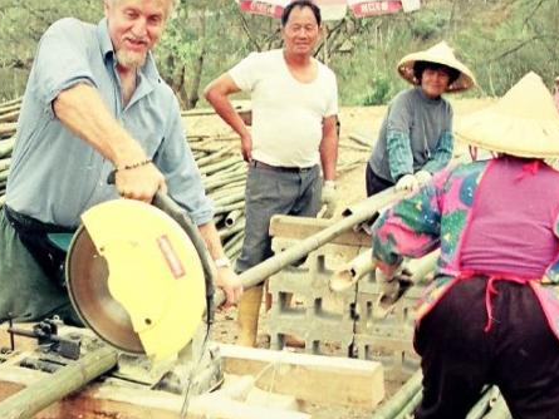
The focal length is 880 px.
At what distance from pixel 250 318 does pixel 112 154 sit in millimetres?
2550

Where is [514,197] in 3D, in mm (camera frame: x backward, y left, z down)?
(-2581, -671, -35)

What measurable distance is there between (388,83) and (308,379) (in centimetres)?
1568

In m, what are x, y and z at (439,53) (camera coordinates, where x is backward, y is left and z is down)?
(-4.57, -0.81, -0.80)

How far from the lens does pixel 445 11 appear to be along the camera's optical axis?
25.7 metres

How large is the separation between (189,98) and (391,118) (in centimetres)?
1312

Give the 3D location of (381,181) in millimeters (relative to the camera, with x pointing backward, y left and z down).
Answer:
(-4850, -550, -155)

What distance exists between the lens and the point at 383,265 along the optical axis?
2974 millimetres

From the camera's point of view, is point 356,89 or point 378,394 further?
point 356,89

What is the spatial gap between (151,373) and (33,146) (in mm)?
833

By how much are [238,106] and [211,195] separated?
3217 millimetres

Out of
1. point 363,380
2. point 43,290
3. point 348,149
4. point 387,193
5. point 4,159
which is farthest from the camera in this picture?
point 348,149

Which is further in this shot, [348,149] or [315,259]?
[348,149]

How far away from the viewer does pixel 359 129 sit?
1130cm

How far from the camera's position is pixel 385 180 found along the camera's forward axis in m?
4.82

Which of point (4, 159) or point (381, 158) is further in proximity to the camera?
point (4, 159)

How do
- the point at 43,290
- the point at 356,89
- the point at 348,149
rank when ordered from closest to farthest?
the point at 43,290 → the point at 348,149 → the point at 356,89

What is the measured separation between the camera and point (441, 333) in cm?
265

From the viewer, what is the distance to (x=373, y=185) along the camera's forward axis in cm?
490

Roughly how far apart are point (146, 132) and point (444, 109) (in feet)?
7.98

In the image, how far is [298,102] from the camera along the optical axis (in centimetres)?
458

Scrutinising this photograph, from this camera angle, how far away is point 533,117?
8.88 feet

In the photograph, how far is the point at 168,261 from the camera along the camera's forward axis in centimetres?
196
